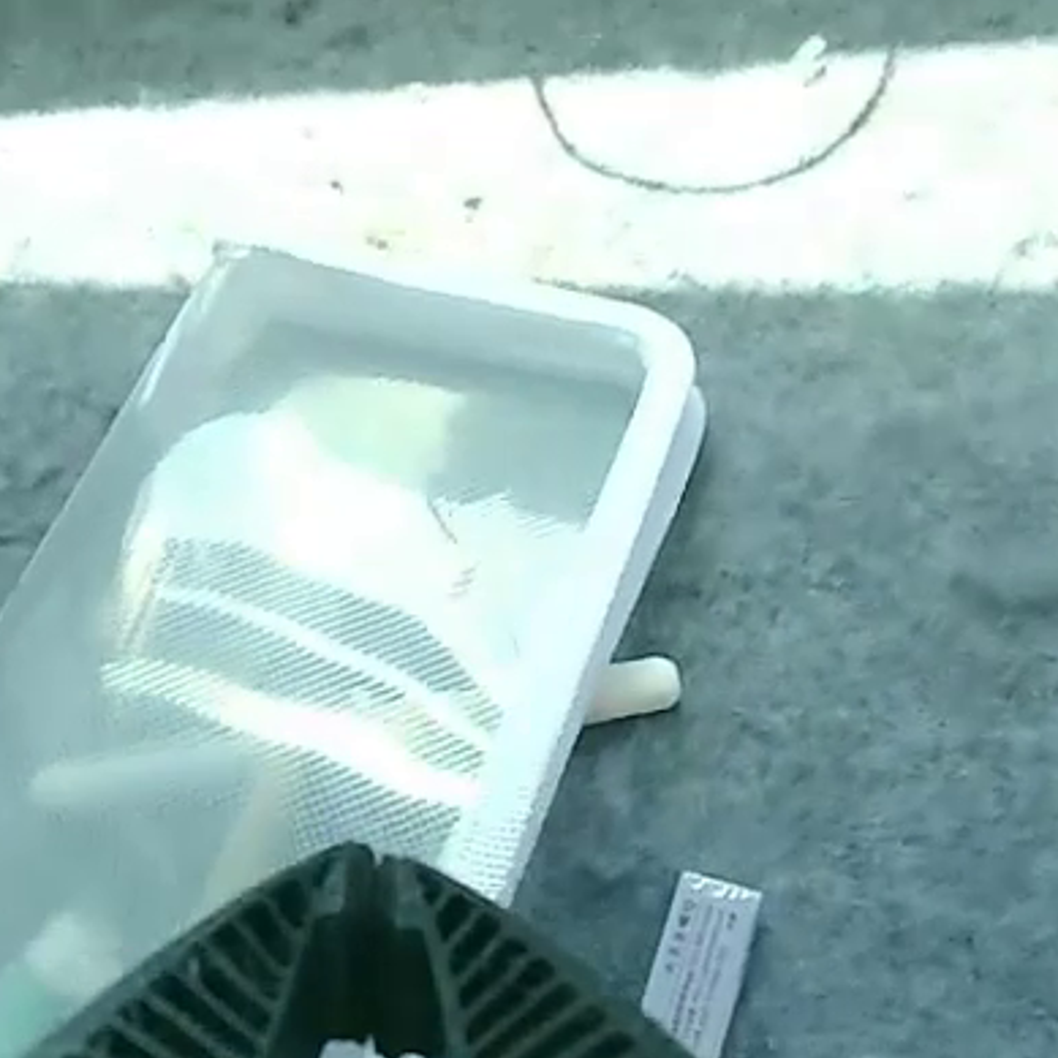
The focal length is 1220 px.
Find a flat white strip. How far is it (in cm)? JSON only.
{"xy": [703, 972], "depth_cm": 22.1}
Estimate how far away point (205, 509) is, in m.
0.292
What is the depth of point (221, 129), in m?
0.343
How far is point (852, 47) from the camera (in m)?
0.313
